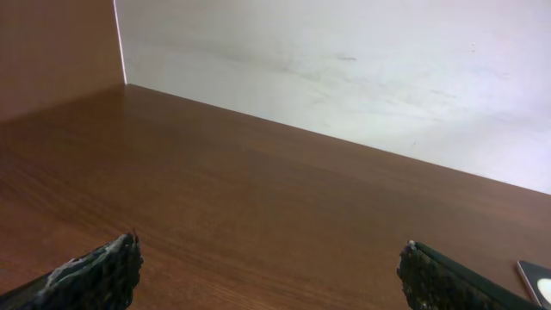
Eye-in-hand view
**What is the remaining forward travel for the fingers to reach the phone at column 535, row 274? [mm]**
178 millimetres.

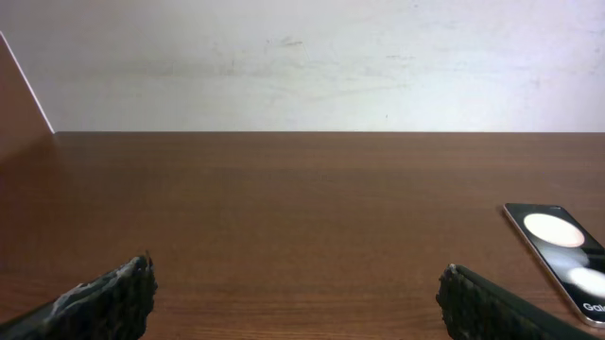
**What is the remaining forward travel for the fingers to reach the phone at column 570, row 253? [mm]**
180 millimetres.

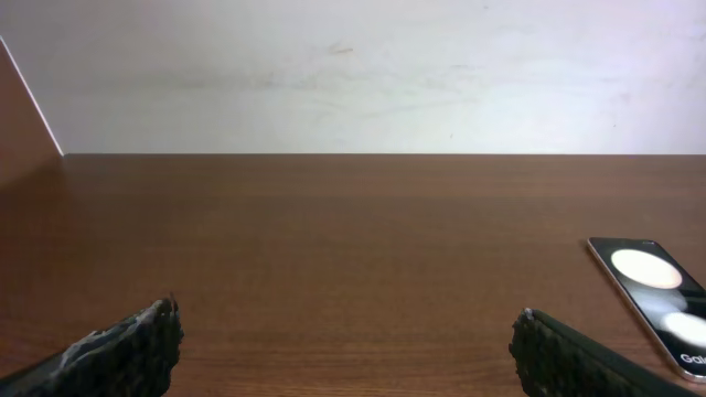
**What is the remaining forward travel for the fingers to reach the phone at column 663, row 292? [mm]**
184 millimetres.

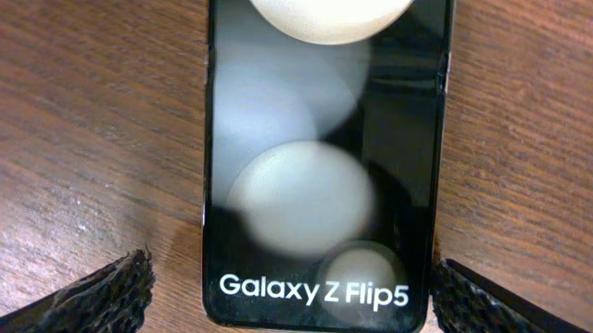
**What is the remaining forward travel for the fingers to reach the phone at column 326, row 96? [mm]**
17 millimetres.

